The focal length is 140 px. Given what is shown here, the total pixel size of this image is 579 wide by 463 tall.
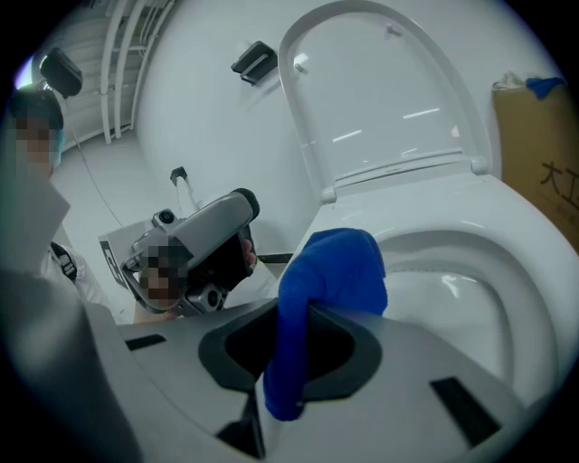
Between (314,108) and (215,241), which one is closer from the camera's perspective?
(215,241)

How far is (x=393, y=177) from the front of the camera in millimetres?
222

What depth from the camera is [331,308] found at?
0.265ft

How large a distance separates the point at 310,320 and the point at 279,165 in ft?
2.151

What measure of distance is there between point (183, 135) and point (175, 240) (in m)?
1.282

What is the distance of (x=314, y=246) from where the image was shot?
114mm

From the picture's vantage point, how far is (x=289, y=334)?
85 millimetres

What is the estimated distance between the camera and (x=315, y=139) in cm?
30.2

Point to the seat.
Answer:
[525, 261]

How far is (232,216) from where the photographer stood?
0.278 feet

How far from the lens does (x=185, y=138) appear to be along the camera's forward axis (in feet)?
2.523

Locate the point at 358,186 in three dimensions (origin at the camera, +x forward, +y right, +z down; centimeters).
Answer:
(26.8, 14.2, -9.7)

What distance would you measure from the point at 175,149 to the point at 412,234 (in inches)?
63.07

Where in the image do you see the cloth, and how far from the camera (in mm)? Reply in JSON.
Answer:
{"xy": [332, 268], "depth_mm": 105}

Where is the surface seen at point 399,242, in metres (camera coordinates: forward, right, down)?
(0.183, 0.169, 0.017)

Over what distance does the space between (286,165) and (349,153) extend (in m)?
0.378

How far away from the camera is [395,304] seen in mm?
212

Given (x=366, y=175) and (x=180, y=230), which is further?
(x=366, y=175)

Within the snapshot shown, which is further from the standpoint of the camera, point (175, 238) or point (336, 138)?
point (336, 138)
